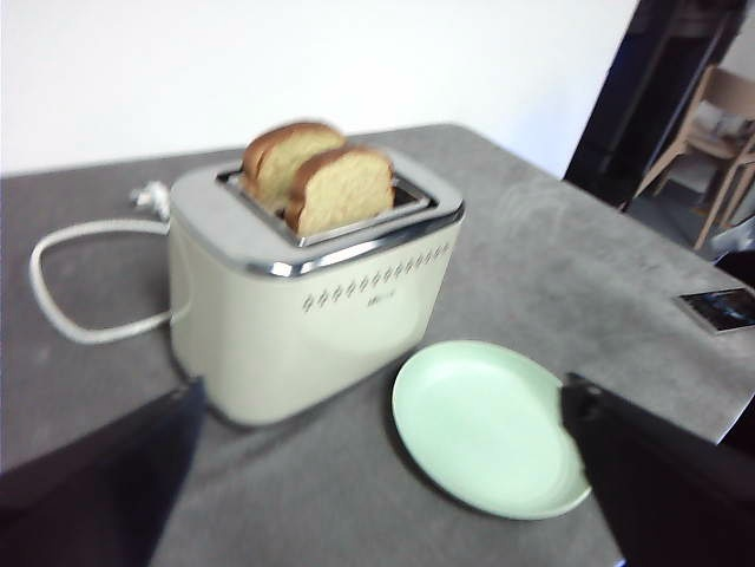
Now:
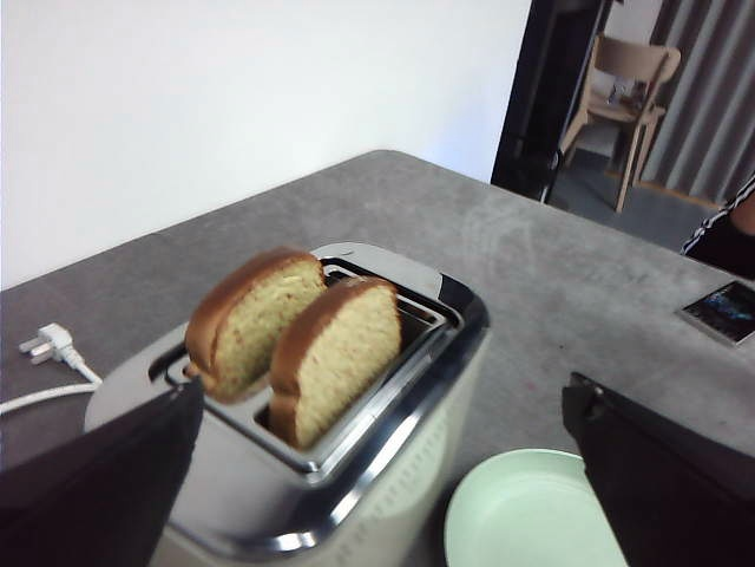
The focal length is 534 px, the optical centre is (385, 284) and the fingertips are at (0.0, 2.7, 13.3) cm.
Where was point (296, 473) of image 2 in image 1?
[290, 242]
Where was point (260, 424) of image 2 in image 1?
[277, 216]
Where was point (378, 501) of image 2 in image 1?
[339, 282]
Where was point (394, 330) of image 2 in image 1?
[386, 196]
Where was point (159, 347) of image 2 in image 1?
[225, 166]
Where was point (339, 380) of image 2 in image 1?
[336, 211]
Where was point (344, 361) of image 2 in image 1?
[342, 199]
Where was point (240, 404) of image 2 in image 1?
[268, 204]
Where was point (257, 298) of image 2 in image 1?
[295, 143]
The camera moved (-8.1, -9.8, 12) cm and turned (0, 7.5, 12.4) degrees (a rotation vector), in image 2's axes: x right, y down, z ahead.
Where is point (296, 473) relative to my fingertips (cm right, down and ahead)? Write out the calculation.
Same point in image 1: (290, 242)
Lens distortion: small
Without the rotation = (290, 242) rotated by (0, -7.5, -12.4) degrees = (209, 270)
Disparity in y = 270 − 473 = -203 px
Pixels from centre = 270 − 284 = -14 px
Depth = (focal length × move down − pixels from centre × move ahead) / disparity = (534 × (-9.8) − (-14) × 12) / (-203) = (-5233.2 − (-168)) / (-203) = -5065.2 / (-203) = 25.0 cm
Right of the camera = (x − centre x) × depth / focal length = (296 − 385) × 25.0 / 534 = -4.2 cm
Down from the camera = (y − centre y) × depth / focal length = (473 − 284) × 25.0 / 534 = 8.8 cm
From the fingertips = (right, down, depth) − fingertips = (-4.2, 8.8, 25.0) − (0.0, 2.7, 13.3) = (-4.2, 6.1, 11.7) cm
Would closing now pinch that exact spot? no
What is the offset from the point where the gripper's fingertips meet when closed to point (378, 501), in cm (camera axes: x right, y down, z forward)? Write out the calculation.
Same point in image 1: (339, 282)
Lens distortion: small
Without the rotation = (339, 282) rotated by (0, -7.5, -12.4) degrees = (269, 300)
Disparity in y = 300 − 501 = -201 px
Pixels from centre = 300 − 284 = 16 px
Depth = (focal length × move down − pixels from centre × move ahead) / disparity = (534 × (-9.8) − 16 × 12) / (-201) = (-5233.2 − 192) / (-201) = -5425.2 / (-201) = 27.0 cm
Right of the camera = (x − centre x) × depth / focal length = (378 − 385) × 27.0 / 534 = -0.4 cm
Down from the camera = (y − centre y) × depth / focal length = (501 − 284) × 27.0 / 534 = 11.0 cm
From the fingertips = (right, down, depth) − fingertips = (-0.4, 11.0, 27.0) − (0.0, 2.7, 13.3) = (-0.4, 8.3, 13.7) cm
Would closing now pinch that exact spot? no
